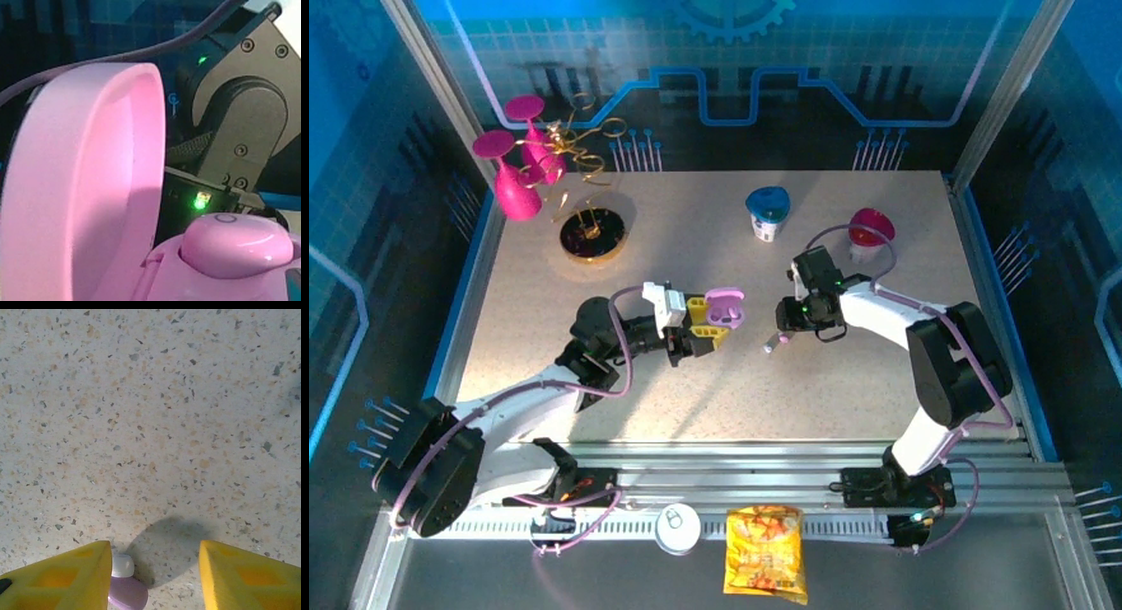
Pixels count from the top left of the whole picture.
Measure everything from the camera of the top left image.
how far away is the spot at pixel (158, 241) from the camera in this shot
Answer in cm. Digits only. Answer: 27
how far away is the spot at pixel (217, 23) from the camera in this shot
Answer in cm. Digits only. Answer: 29
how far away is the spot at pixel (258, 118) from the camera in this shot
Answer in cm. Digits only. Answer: 23
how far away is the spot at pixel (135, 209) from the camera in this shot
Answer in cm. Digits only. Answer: 11
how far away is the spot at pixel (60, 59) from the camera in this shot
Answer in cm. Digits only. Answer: 80
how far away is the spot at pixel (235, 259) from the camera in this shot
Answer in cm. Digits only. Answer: 8
